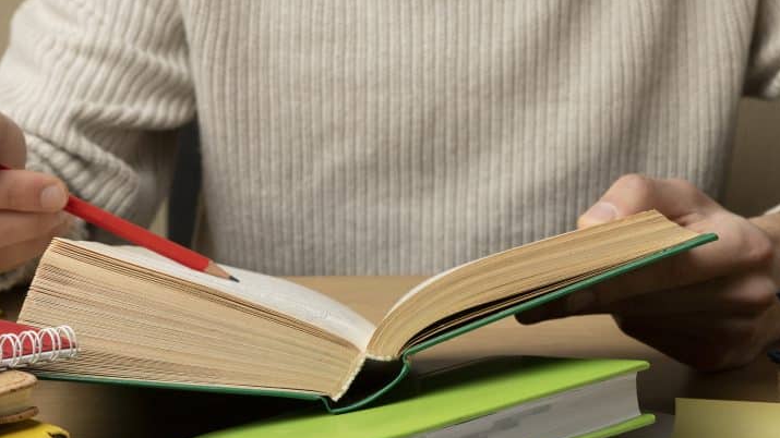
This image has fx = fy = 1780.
The distance separating the green hardcover book located at (304, 323) and pixel (160, 352) is roughly five centimetres.
The green hardcover book located at (304, 323) sits sixty-six centimetres from the camera.
The camera is separated from pixel (151, 281) by sixty-six centimetres.
Pixel (160, 352) sits sixty-four centimetres from the camera.
Looking through the camera, pixel (187, 418) is about seventy-four centimetres away.
